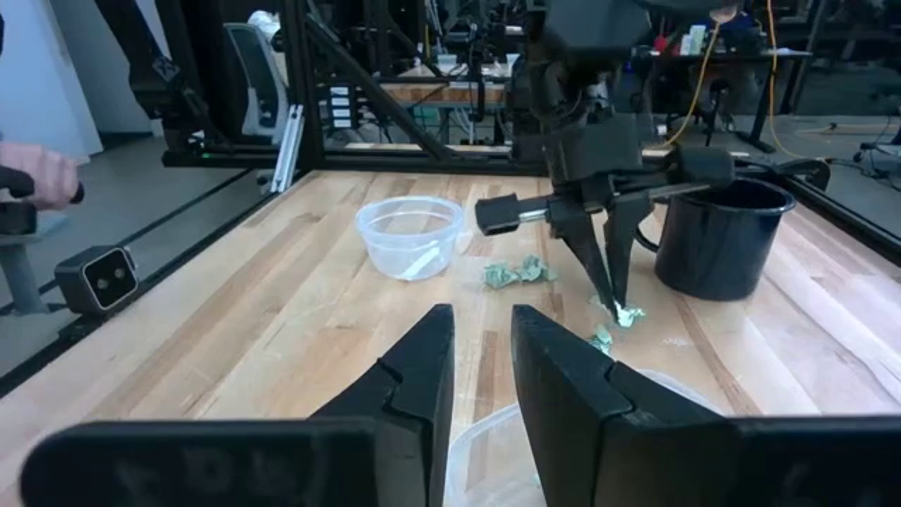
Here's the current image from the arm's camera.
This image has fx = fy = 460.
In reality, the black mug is 4in wide.
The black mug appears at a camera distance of 15in.
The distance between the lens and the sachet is 15in.
